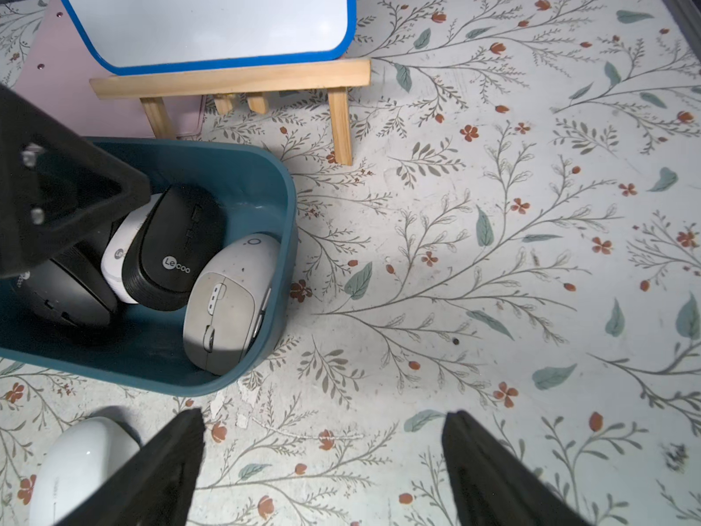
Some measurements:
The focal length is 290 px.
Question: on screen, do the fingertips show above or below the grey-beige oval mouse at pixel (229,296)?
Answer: below

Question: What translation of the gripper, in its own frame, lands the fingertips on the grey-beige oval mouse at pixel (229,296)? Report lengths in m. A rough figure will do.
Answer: left 0.07, down 0.03, forward 0.11

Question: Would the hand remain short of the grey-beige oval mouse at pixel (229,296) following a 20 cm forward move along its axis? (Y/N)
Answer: N

